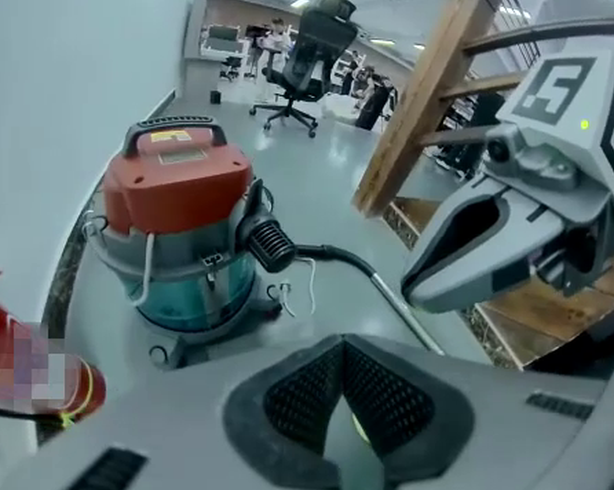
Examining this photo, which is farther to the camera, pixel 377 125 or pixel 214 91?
pixel 377 125

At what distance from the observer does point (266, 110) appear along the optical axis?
203.6cm

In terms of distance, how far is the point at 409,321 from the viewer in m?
0.661

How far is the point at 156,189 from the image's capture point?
199 mm

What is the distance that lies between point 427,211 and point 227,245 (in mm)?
893

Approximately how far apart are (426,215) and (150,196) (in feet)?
3.262

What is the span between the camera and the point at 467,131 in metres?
0.564

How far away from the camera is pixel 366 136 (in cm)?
243.1

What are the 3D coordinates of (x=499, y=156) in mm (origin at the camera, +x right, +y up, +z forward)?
(128, 60, 98)

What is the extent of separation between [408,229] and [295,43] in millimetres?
1586

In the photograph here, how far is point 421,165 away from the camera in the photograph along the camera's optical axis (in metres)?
2.526

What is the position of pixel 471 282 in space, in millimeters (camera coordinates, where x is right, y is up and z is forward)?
(88, -22, 91)

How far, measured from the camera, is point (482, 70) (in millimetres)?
2298

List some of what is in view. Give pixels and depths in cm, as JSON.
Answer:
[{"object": "red-lidded vacuum cleaner", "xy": [182, 236], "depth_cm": 24.5}]

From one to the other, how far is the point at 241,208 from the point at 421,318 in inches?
29.12

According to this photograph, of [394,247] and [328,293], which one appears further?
[394,247]

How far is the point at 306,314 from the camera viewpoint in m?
0.616

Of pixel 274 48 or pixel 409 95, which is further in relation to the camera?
pixel 274 48
